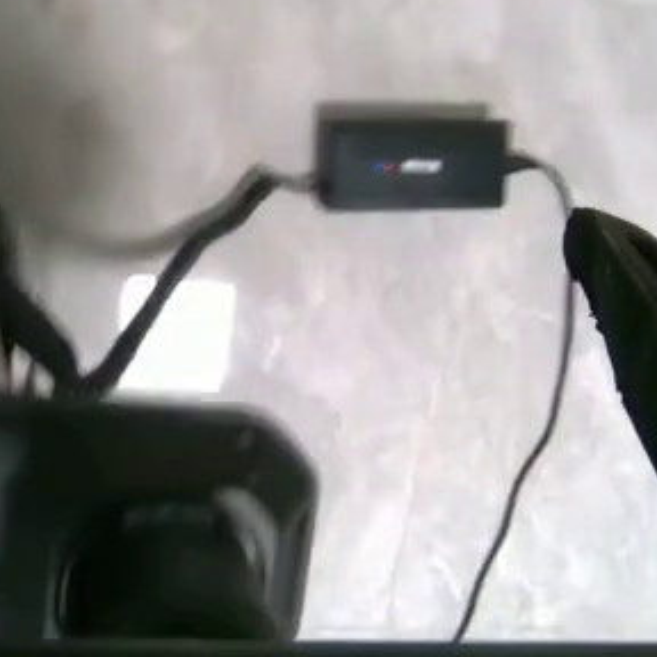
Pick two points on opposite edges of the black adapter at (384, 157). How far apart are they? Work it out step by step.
Physical size ≈ 19.9 cm
Edges: (318, 157), (507, 157)
Apparent size = 507 - 318 = 189 px
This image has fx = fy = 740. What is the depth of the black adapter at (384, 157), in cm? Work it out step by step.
Distance = focal length · physical size / apparent size = 740 · 19.9 / 189 = 77.9 cm
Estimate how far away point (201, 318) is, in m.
0.797
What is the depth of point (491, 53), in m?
0.799
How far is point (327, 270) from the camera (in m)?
0.808
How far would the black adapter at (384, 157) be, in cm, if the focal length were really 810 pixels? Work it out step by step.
Distance = focal length · physical size / apparent size = 810 · 19.9 / 189 = 85.3 cm
